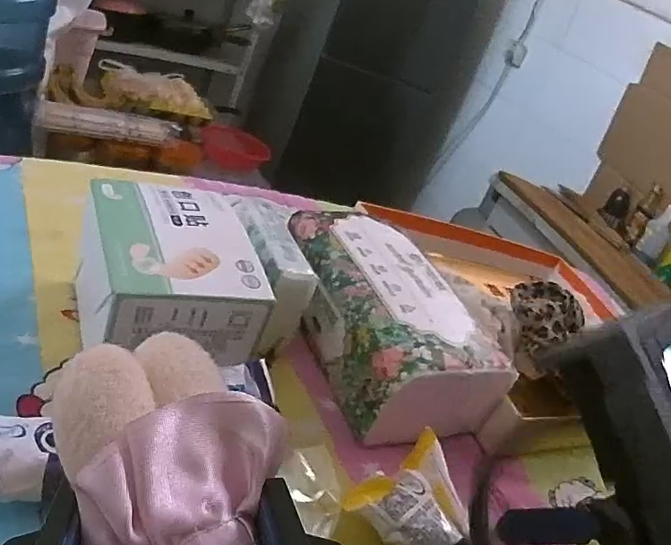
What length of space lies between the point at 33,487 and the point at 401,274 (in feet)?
0.70

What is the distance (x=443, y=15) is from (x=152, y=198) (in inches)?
80.61

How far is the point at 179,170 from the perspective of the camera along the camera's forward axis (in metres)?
1.01

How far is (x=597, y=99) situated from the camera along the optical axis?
1.75 m

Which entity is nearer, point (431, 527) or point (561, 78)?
point (431, 527)

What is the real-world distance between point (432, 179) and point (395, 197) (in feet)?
0.63

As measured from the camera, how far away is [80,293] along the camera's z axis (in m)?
0.24

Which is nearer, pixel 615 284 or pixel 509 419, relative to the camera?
pixel 509 419

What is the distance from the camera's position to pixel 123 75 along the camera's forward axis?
53.61 inches

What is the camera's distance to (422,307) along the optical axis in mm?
281

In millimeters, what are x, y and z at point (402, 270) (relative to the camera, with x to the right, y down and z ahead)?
(37, -2, 305)

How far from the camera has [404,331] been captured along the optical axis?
261mm

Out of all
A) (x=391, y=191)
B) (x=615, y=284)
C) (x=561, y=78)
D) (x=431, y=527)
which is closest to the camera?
(x=431, y=527)

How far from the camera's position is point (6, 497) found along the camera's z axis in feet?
0.47

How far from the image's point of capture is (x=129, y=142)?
94.4 centimetres

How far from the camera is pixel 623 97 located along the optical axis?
164.4 cm

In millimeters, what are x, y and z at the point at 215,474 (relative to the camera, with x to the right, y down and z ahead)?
(-23, 40, 102)

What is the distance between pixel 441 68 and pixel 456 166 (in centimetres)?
42.4

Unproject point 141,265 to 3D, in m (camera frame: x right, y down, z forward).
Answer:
(-0.073, -0.003, 0.200)

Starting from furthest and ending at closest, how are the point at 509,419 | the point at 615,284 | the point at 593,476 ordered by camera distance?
the point at 615,284 → the point at 593,476 → the point at 509,419

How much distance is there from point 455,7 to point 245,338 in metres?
2.10

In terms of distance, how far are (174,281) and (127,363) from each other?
9.6cm

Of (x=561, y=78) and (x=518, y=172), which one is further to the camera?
(x=518, y=172)
